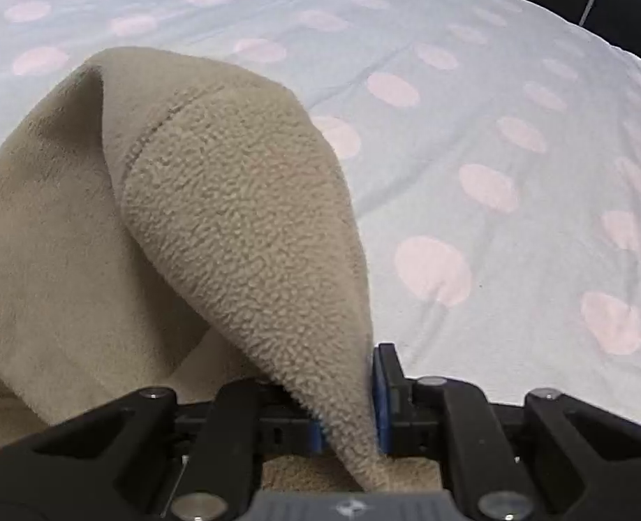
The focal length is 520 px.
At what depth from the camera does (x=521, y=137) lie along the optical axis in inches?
23.29

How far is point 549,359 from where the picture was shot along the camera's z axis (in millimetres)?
377

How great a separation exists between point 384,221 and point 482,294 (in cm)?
10.4

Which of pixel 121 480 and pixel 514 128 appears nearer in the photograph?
pixel 121 480

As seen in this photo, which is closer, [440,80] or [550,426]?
[550,426]

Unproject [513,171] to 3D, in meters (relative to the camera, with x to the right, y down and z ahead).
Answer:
(0.211, -0.097, 0.539)

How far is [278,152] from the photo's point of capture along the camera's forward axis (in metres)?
0.100

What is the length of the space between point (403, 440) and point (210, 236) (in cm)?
5.4

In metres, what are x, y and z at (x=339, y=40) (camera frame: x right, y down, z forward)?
(0.022, -0.300, 0.670)

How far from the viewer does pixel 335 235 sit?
107 mm

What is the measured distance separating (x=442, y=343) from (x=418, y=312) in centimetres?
3.1

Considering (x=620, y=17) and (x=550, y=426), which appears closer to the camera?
(x=550, y=426)

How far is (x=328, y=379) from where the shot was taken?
101 millimetres

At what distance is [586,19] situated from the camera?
5.523 feet

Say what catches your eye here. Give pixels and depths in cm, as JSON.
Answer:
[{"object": "beige fleece", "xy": [252, 209], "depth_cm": 10.1}]

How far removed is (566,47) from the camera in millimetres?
878

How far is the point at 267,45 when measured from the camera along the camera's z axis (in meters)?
0.620

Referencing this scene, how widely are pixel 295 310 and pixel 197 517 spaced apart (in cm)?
5.0
